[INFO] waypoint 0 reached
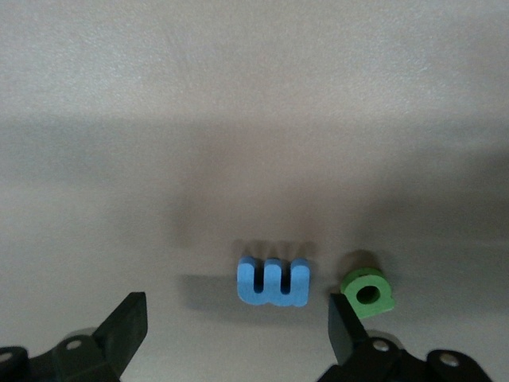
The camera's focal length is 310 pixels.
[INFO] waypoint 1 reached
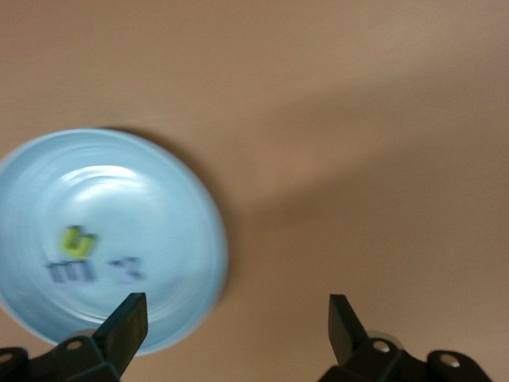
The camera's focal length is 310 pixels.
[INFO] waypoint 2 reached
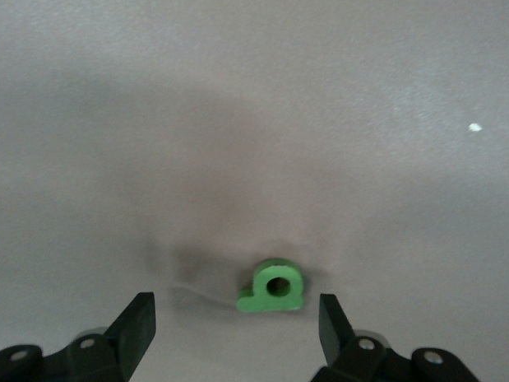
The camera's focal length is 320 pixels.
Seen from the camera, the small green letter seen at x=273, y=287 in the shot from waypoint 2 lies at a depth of 6.2 inches.
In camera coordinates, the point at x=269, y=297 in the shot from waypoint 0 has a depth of 6.3 inches.
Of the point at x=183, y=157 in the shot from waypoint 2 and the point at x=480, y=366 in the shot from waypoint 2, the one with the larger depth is the point at x=480, y=366 in the shot from waypoint 2.
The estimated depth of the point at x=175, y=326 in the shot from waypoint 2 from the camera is 6.6 inches.
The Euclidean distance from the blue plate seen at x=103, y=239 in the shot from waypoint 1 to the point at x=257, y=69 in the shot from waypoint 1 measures 7.7 inches.
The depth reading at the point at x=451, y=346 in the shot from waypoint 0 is 6.7 inches.
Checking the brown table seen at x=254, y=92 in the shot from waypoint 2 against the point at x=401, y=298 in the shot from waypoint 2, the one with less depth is the brown table seen at x=254, y=92 in the shot from waypoint 2.
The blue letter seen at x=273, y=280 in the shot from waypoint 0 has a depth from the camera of 6.2 inches.
